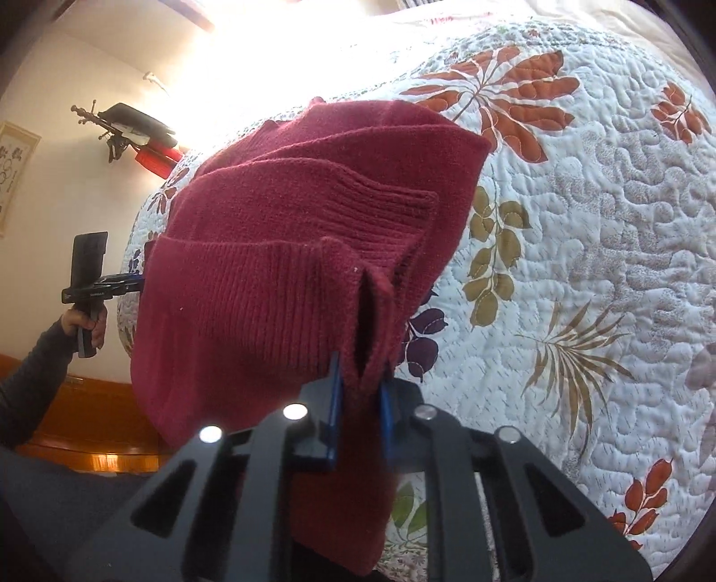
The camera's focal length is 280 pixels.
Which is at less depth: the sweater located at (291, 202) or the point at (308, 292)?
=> the point at (308, 292)
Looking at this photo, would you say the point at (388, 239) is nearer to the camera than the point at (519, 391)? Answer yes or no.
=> yes
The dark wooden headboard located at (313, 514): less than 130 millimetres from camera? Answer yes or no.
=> not found
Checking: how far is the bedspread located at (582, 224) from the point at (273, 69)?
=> 1569 millimetres
